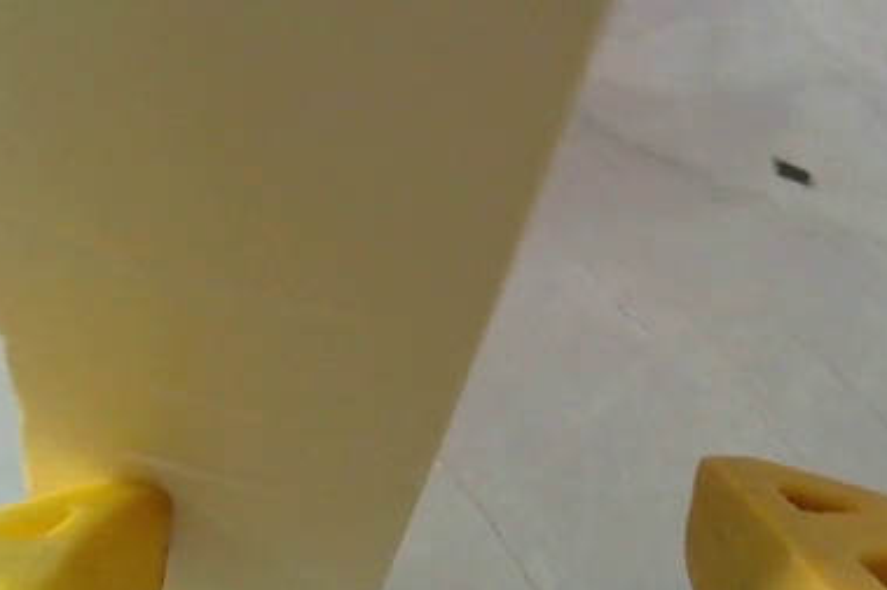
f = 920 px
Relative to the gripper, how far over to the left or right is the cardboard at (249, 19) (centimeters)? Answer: 1.2 cm left
